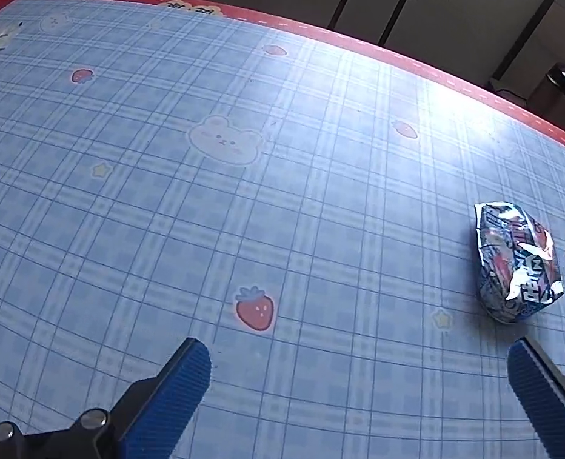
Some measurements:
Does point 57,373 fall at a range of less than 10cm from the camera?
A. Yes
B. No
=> B
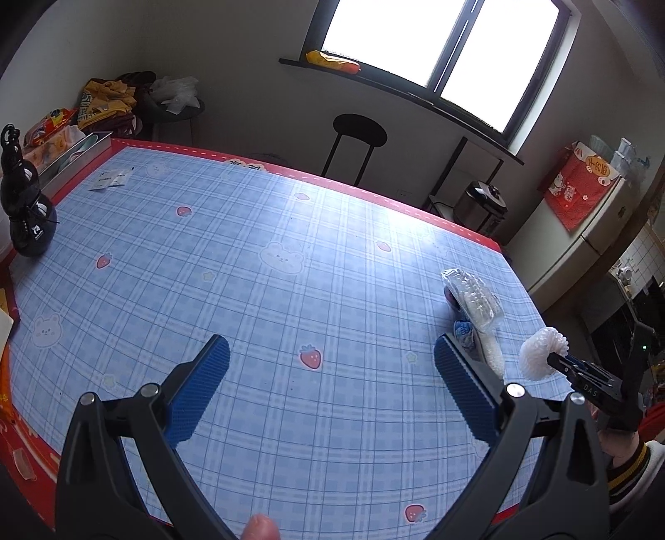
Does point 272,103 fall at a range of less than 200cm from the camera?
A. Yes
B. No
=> A
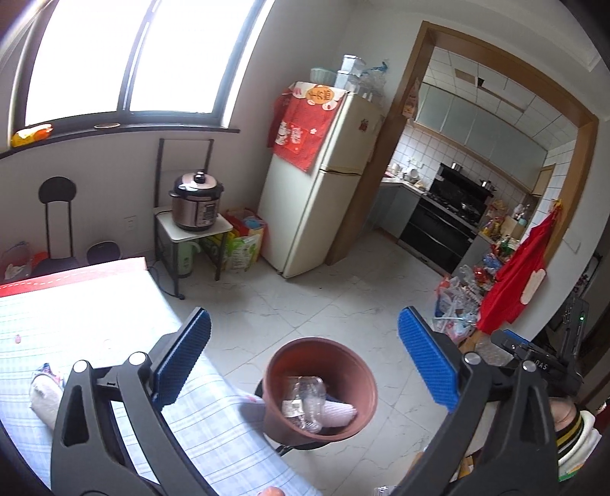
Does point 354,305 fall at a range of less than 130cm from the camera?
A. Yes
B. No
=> B
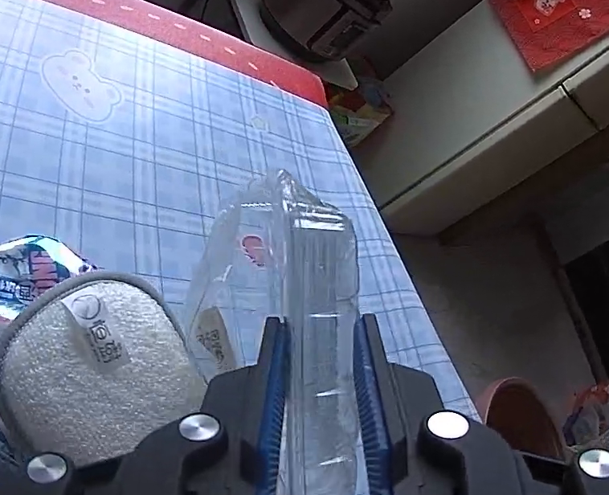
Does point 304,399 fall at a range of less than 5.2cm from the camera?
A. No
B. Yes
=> A
